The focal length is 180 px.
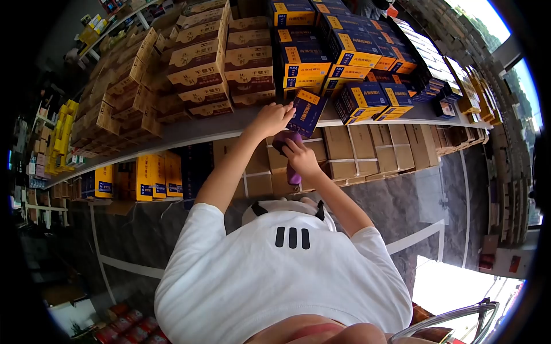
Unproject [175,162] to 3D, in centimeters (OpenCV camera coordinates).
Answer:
(-91.2, -7.5, 136.1)

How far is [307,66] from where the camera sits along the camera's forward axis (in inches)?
15.89

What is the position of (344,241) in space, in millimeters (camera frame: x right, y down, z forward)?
(124, 133, 299)

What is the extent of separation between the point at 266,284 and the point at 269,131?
0.32 metres

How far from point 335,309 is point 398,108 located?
586 millimetres

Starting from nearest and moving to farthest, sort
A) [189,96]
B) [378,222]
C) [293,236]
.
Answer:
[293,236]
[189,96]
[378,222]

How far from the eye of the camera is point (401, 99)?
449 millimetres

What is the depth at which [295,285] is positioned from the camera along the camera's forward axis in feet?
0.66

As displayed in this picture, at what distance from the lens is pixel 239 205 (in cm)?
153.0

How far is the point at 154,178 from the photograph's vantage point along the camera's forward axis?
1.02m

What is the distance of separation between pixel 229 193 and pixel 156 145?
1.536 feet

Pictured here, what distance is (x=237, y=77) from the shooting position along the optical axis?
431 mm

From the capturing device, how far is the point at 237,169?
1.295 feet

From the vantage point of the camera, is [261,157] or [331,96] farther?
[261,157]

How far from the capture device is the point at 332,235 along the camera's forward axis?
1.024ft

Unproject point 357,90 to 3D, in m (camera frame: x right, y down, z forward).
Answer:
(0.232, -0.239, 0.443)

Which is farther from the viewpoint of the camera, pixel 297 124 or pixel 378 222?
pixel 378 222

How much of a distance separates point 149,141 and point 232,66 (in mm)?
468

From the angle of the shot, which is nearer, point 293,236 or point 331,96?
point 293,236

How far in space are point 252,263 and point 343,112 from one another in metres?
0.50

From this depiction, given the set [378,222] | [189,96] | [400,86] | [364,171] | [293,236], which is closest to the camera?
[293,236]

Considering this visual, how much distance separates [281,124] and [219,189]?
215mm

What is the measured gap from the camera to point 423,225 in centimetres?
155.4
